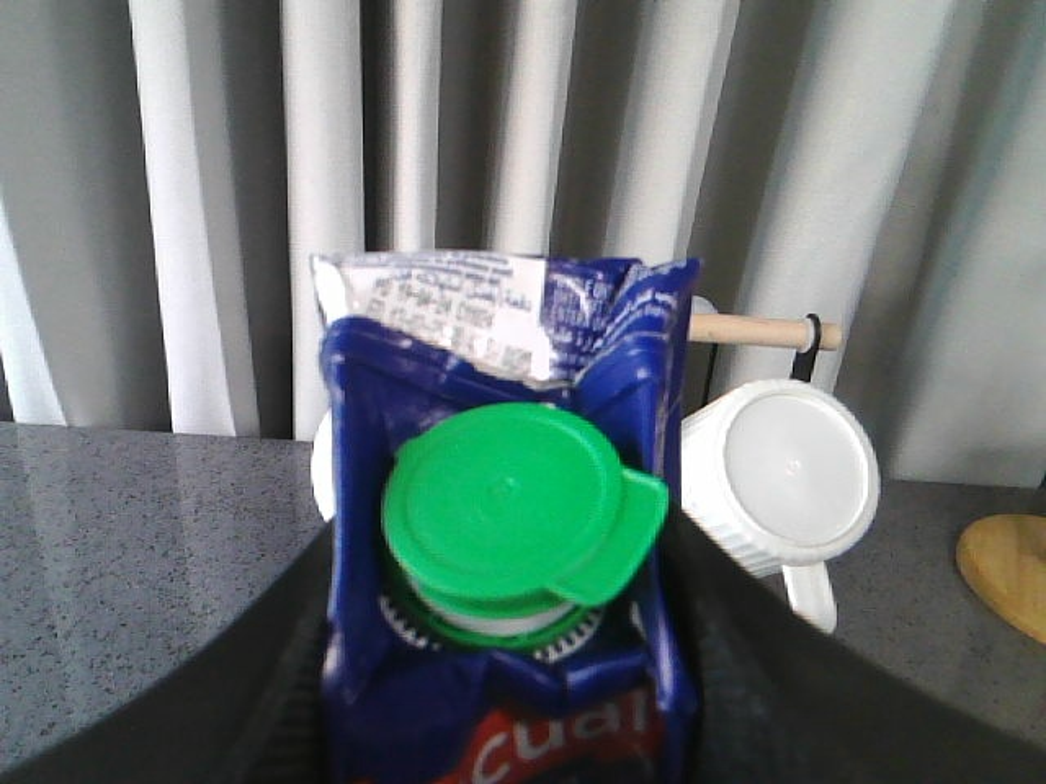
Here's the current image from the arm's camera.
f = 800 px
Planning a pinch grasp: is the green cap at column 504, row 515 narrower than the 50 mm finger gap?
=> Yes.
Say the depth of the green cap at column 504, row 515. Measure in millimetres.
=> About 89 mm.
